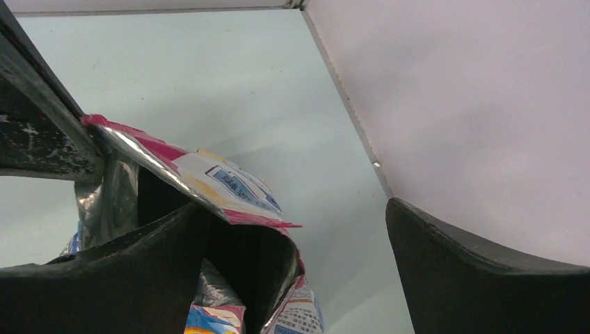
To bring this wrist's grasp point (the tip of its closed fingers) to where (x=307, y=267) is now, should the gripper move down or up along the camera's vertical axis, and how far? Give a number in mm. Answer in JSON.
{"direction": "down", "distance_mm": 132}

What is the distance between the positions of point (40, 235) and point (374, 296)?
1.499 ft

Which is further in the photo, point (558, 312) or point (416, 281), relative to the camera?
point (416, 281)

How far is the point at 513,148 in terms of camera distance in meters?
0.380

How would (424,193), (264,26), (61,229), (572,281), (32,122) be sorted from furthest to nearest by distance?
(264,26), (424,193), (61,229), (32,122), (572,281)

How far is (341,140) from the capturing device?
0.550 m

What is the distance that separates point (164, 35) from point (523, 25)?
487 mm

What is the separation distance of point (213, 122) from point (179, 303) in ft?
1.235

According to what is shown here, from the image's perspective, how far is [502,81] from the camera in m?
0.369

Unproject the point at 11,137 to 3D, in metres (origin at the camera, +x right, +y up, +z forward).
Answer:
(-0.097, 0.010, 0.100)

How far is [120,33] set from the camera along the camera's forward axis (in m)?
0.441

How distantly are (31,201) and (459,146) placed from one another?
55.7cm

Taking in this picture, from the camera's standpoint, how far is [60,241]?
337 millimetres

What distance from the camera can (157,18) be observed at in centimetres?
47.4

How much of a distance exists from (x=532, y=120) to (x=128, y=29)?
56.6 centimetres

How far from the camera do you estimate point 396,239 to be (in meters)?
0.131

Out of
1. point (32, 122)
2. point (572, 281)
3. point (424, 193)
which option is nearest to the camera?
point (572, 281)

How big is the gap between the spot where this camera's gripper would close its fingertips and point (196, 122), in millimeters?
344

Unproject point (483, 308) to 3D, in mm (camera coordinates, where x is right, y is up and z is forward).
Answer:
(44, -33, 70)

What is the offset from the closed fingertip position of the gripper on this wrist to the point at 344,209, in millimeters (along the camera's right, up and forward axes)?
(80, -52, 357)

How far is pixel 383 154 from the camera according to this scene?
56.4 cm

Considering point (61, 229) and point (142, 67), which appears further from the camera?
point (142, 67)

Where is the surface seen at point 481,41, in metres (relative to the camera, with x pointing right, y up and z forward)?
(0.233, 0.160, 0.377)

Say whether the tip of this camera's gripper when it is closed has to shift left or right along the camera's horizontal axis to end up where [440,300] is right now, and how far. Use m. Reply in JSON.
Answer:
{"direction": "right", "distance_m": 0.045}

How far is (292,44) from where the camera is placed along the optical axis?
1.878ft

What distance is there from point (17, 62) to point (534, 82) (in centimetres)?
44.5

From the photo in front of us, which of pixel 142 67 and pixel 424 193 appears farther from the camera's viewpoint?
pixel 424 193
